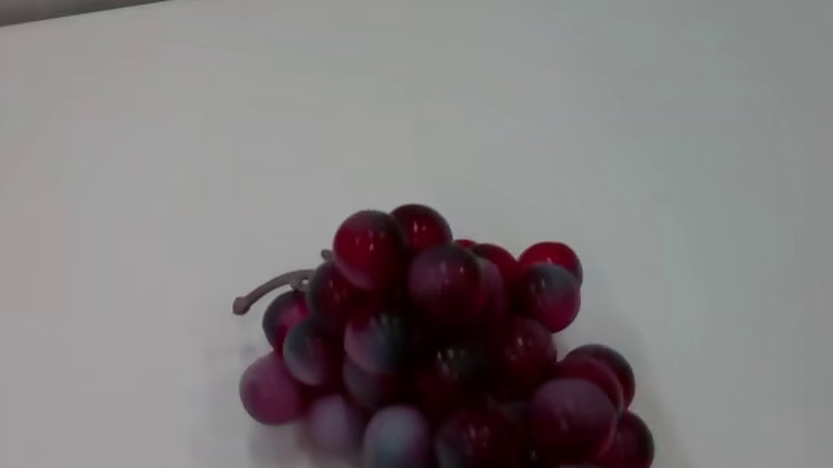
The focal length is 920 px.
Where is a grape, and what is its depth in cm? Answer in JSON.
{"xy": [464, 397], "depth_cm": 22.8}
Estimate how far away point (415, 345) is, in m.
0.230
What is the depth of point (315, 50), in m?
0.416
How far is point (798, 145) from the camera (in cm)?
34.4
